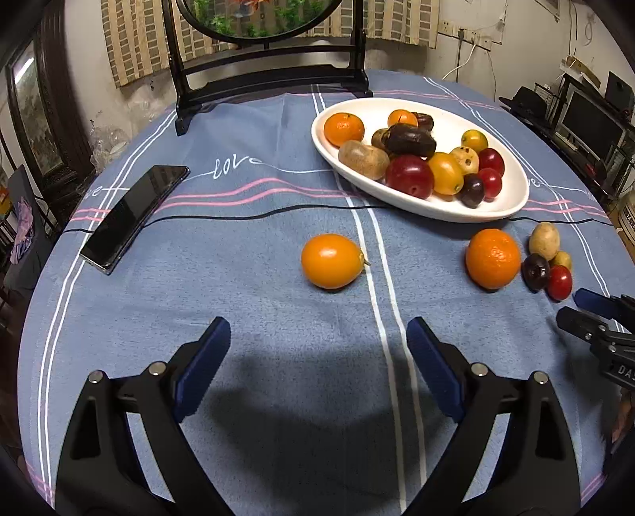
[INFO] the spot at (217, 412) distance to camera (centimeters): 11.0
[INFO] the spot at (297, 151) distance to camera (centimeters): 26.1
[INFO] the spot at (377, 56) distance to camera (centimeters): 79.7
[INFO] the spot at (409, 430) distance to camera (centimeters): 10.2
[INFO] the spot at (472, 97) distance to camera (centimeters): 41.6
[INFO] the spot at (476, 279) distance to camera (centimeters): 15.0
